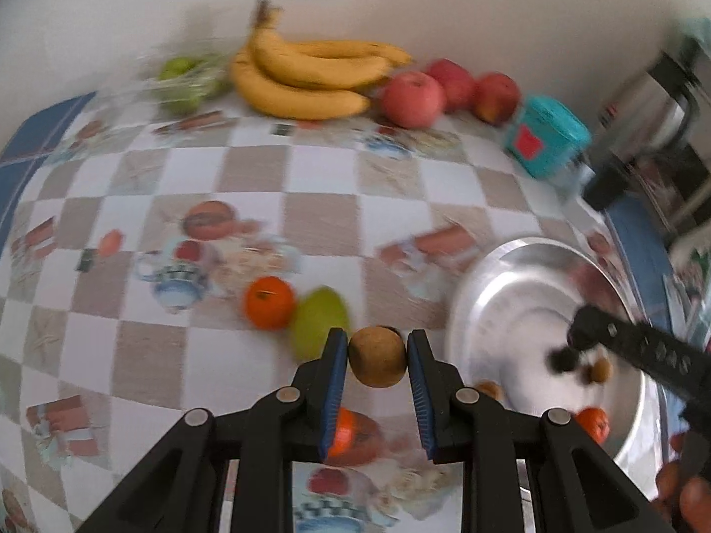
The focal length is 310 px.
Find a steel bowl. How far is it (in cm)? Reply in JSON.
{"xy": [518, 265], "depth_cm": 25.5}
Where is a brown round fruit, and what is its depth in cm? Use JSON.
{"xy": [377, 363], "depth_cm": 11.2}
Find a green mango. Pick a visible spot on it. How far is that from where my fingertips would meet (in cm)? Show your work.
Where the fingertips would meet: pixel (372, 336), depth: about 13.1 cm
Green mango: pixel (318, 327), depth: about 17.7 cm
Ahead = object depth - fingertip depth = 17.7 - 13.1 = 4.6 cm
Right of the fingertips: about -3.2 cm
Down from the fingertips: about 0.8 cm
Total distance = sqrt(ahead^2 + right^2 + down^2) = sqrt(4.6^2 + (-3.2)^2 + 0.8^2) = 5.7 cm
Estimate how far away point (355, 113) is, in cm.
31.8
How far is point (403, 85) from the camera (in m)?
0.302
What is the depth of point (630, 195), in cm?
41.8
